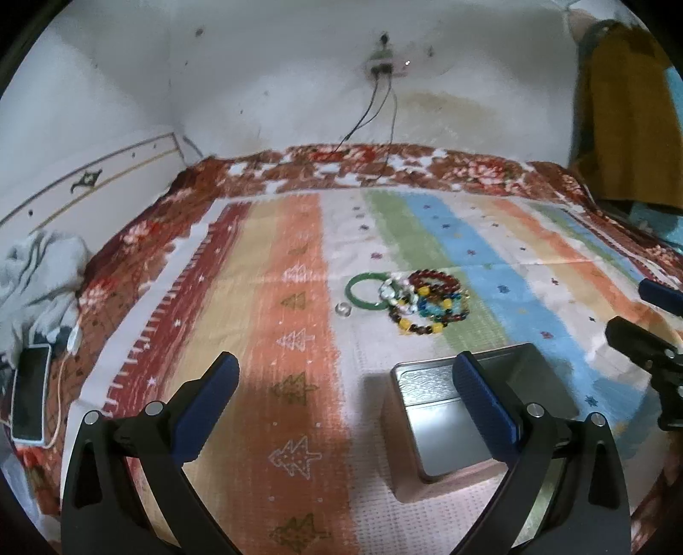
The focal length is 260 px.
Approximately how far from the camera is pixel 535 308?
331 millimetres

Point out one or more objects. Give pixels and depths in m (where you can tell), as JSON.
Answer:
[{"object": "green bangle", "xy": [363, 290]}, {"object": "open metal tin", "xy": [457, 423], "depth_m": 0.201}, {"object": "small ring", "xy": [342, 309]}, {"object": "phone", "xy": [29, 392]}]

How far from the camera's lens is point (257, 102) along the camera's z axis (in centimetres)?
90.5

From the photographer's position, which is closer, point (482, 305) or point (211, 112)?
point (482, 305)

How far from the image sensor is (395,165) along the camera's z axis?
94.9 cm

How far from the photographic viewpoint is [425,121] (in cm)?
98.5

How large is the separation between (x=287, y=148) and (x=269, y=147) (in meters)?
0.096

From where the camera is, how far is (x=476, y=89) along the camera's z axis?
868mm

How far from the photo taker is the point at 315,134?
1018 millimetres

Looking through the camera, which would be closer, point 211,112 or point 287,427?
point 287,427

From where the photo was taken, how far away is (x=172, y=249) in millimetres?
469

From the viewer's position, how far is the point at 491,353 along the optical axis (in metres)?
0.199

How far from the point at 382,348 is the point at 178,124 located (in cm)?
132.3

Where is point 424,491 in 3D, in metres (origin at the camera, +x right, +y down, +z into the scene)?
(0.051, 0.134, 0.123)

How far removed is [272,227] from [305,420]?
1.404 feet

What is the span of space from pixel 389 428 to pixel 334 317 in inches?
6.69

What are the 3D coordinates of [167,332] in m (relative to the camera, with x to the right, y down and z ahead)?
(-0.236, 0.067, 0.285)

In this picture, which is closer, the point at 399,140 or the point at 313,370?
the point at 313,370
